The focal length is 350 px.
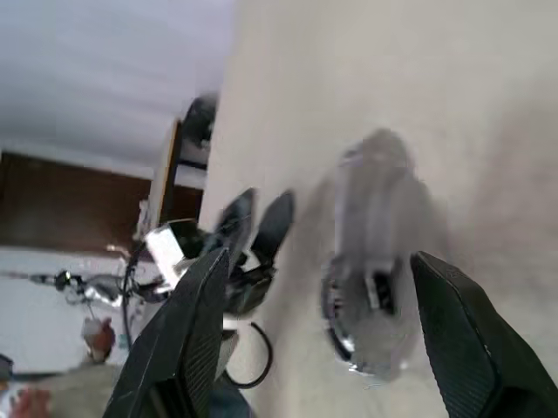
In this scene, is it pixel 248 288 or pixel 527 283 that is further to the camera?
pixel 248 288

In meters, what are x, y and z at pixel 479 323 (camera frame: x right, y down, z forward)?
(0.043, 0.024, 0.071)

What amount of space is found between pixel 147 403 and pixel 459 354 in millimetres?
64

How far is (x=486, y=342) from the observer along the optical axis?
6.7cm

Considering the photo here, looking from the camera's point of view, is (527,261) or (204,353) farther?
(527,261)

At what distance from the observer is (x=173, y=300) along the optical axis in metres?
0.077

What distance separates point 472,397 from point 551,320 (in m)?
0.087

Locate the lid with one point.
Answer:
[379, 218]

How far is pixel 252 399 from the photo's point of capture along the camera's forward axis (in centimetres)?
35.9

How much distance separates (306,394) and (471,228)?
189mm

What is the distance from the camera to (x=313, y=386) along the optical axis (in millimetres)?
263

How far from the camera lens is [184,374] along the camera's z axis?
6.3 centimetres

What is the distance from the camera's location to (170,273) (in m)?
0.292

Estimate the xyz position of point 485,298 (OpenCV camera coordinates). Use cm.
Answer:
(4.8, 2.0, 7.7)

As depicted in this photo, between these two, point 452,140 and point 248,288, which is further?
point 248,288

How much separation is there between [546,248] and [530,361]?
89 mm

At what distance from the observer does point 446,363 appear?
79 millimetres

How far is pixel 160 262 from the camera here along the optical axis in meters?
0.299
